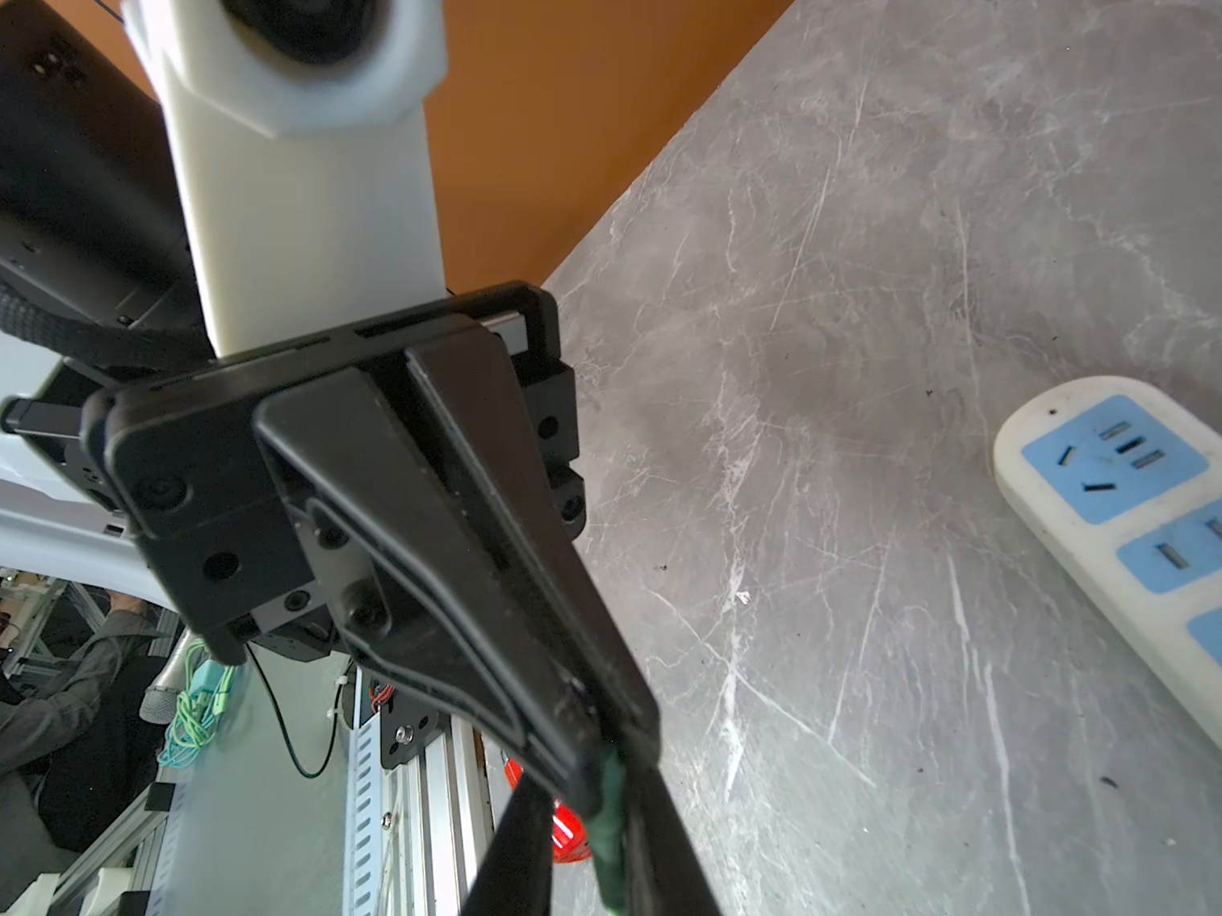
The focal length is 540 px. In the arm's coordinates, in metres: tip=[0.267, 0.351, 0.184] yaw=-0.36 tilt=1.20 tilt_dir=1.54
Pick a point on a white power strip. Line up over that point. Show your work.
White power strip: pixel (1221, 573)
Going straight down, the gripper lands at: (878, 841)
Offset right in the picture ≈ 0.117 m
Offset up in the picture ≈ 0.056 m
Picture right, in the arm's axes = (cos(yaw), sin(yaw)) = (cos(-0.36), sin(-0.36)) = (0.936, -0.352)
Picture up, in the arm's axes = (-sin(yaw), cos(yaw)) = (0.352, 0.936)
Move = offset right · picture right + offset up · picture up = 0.117 · (0.936, -0.352) + 0.056 · (0.352, 0.936) = (0.129, 0.011) m
Goal = tip + move = (0.267, 0.351) + (0.129, 0.011) = (0.396, 0.362) m
Length of the move = √(0.129² + 0.011²) = 0.129 m
Already lined up (within 0.02 m)? 0.129 ≥ 0.02, so no
